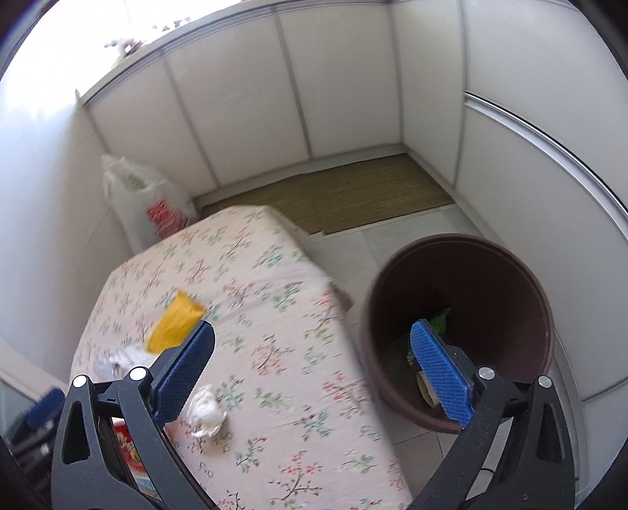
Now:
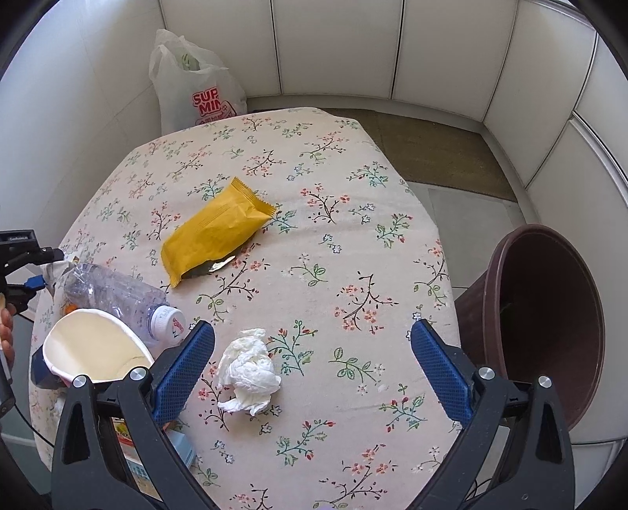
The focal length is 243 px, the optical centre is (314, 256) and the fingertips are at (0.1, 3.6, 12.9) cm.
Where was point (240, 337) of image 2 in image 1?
[198, 391]
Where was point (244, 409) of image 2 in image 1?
[206, 434]
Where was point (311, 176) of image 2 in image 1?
[229, 273]
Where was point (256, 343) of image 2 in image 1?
[205, 393]
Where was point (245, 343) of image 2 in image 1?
[200, 394]
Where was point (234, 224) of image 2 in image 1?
[183, 322]
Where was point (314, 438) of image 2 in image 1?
[256, 450]
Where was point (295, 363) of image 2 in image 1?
[234, 403]
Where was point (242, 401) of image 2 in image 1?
[204, 429]
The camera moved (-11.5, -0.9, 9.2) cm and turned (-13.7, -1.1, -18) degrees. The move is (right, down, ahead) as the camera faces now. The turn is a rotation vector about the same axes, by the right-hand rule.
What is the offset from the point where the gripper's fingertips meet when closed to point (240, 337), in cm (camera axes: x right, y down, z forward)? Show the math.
Match in image 1: (198, 391)
Lens distortion: too large to triangulate
Estimated depth ≈ 18.4 cm
Right of the camera ≈ -6.0 cm
Down from the camera ≈ 6.6 cm
From the fingertips = (right, down, depth) - fingertips = (-6.0, 6.6, 18.4) - (0.1, 3.6, 12.9) = (-6.1, 3.0, 5.5) cm
Would closing now pinch that exact spot? no
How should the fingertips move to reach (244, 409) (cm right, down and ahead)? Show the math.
Match in image 1: (206, 434)
Lens distortion: too large to triangulate
Estimated depth ≈ 14.5 cm
Right of the camera ≈ -5.0 cm
Down from the camera ≈ 11.1 cm
From the fingertips = (right, down, depth) - fingertips = (-5.0, 11.1, 14.5) - (0.1, 3.6, 12.9) = (-5.1, 7.5, 1.6) cm
Would closing now pinch that exact spot? no
